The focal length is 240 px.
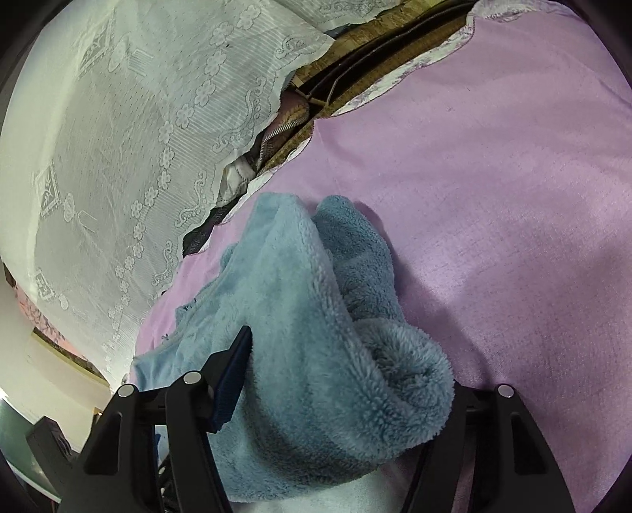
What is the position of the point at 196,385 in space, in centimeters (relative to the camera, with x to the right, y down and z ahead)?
(-4.3, 4.1, 7.1)

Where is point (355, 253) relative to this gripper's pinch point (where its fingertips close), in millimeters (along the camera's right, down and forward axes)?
(19, -45, 0)

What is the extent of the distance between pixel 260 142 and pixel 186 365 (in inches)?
16.09

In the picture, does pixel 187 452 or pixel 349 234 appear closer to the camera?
pixel 187 452

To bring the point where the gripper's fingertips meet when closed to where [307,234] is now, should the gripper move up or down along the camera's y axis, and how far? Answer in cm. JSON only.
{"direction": "up", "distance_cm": 5.3}

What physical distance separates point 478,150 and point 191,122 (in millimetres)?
471

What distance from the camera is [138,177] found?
1.386 feet

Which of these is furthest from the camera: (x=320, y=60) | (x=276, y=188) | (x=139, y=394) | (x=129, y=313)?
(x=129, y=313)

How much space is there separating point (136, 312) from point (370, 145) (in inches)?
33.55

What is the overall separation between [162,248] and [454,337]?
66.2cm

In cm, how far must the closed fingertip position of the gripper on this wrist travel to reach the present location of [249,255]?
9.0

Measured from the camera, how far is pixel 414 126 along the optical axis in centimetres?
15.7

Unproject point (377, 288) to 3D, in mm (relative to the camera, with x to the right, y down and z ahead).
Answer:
(27, 9, 109)

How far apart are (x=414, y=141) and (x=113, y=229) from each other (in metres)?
0.706

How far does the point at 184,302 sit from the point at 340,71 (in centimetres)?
49.0

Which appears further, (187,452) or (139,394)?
(139,394)

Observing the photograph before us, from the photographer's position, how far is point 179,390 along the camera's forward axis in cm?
6.7

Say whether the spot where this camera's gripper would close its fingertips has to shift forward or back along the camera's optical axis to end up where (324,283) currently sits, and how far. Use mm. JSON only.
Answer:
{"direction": "back", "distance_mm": 35}

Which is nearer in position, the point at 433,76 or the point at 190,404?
the point at 190,404

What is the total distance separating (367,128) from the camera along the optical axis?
0.193 metres

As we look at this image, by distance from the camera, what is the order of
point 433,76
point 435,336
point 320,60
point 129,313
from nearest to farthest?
1. point 435,336
2. point 433,76
3. point 320,60
4. point 129,313

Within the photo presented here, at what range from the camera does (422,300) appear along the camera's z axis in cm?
10.6

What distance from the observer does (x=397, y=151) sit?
0.161 meters

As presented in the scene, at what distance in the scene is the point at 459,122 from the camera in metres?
0.127

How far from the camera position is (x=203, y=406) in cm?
6.6

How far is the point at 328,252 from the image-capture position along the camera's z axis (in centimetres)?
13.4

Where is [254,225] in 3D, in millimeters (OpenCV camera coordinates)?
(-51, -34, 188)
